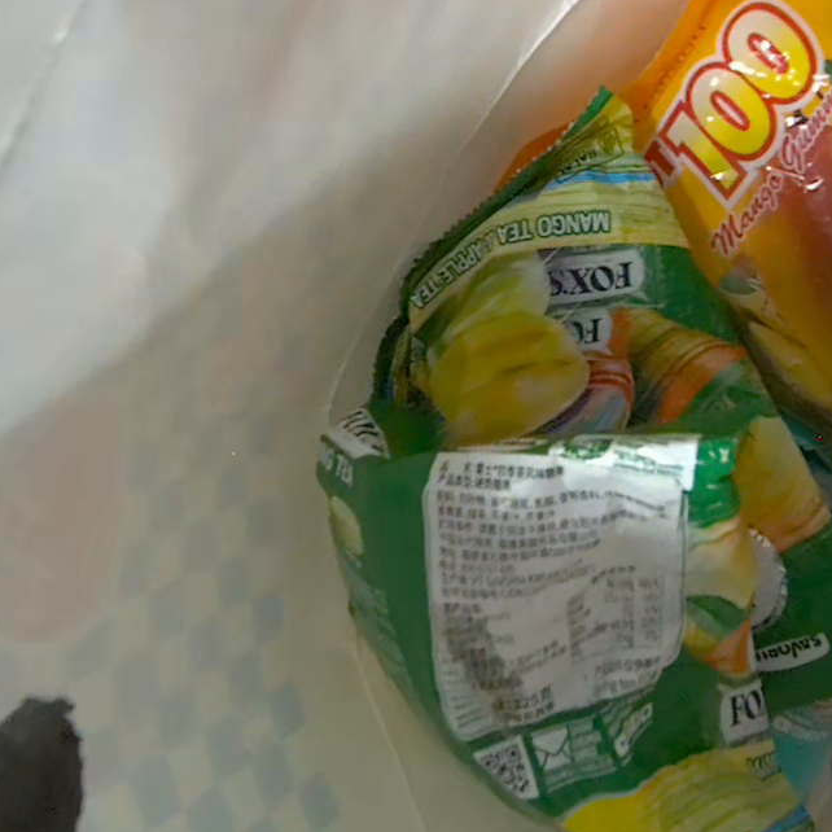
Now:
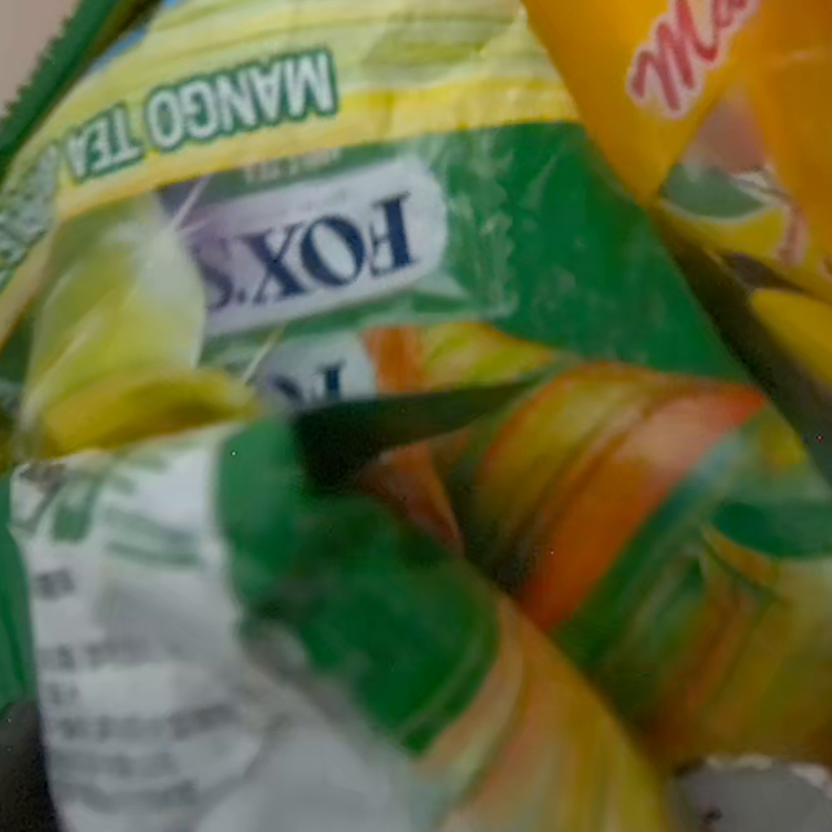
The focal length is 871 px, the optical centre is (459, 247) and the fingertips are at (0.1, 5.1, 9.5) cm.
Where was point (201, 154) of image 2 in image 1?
[557, 240]
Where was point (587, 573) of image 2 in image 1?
[680, 404]
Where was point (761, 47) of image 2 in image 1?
[757, 235]
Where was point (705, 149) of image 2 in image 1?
[737, 268]
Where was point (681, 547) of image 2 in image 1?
[715, 401]
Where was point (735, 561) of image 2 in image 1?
[734, 410]
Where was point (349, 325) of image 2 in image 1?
[604, 305]
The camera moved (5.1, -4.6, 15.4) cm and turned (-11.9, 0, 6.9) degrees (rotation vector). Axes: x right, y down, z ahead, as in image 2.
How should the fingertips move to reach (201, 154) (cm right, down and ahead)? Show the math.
Match in image 1: (557, 240)
Lens distortion: small
Without the rotation = (557, 240) rotated by (11.9, 0, -6.9) degrees = (547, 44)
Shift in x = 547 - 201 = 346 px
Pixels from centre = 547 - 459 = 88 px
Depth = (focal length * move right - pixels from centre * move ahead) / shift = (871 * 5.1 - 88 * 15.4) / 346 = (4442.1 - 1355.2) / 346 = 3086.9 / 346 = 8.9 cm
Right of the camera = (x - centre x) * depth / focal length = (201 - 459) * 8.9 / 871 = -2.6 cm
Down from the camera = (y - centre y) * depth / focal length = (154 - 247) * 8.9 / 871 = -1.0 cm
Offset = (right, down, depth) - fingertips = (-2.6, -1.0, 8.9) - (0.1, 5.1, 9.5) = (-2.7, -6.1, -0.6) cm
Between the fingers? no
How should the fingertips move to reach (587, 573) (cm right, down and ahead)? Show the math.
Match in image 1: (680, 404)
Lens distortion: small
Without the rotation = (680, 404) rotated by (11.9, 0, -6.9) degrees = (683, 195)
Shift in y = 195 - 573 = -378 px
Pixels from centre = 195 - 247 = -52 px
Depth = (focal length * move down - pixels from centre * move ahead) / shift = (871 * (-4.6) - (-52) * 15.4) / (-378) = (-4006.6 - (-800.8)) / (-378) = -3205.8 / (-378) = 8.5 cm
Right of the camera ~ 1.2 cm
Down from the camera ~ 3.0 cm
Offset = (right, down, depth) - fingertips = (1.2, 3.0, 8.5) - (0.1, 5.1, 9.5) = (1.1, -2.1, -1.0) cm
Between the fingers? no
